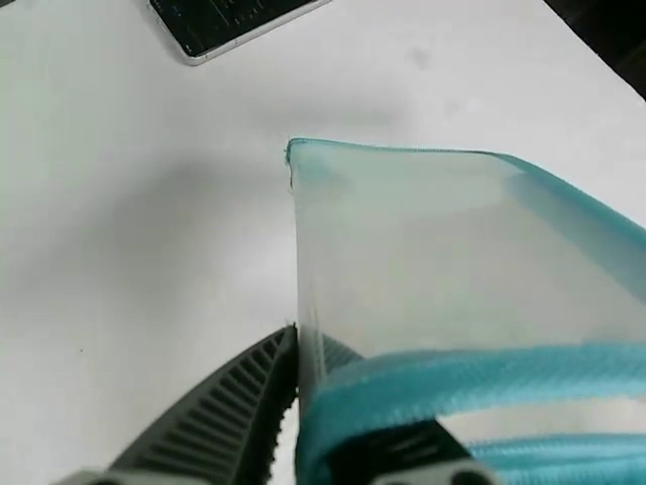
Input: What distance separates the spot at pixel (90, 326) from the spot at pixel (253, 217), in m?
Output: 0.135 m
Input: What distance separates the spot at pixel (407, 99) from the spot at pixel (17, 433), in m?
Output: 0.376 m
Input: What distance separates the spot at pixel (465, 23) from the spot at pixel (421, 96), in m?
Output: 0.091 m
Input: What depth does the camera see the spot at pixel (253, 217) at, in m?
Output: 0.348 m
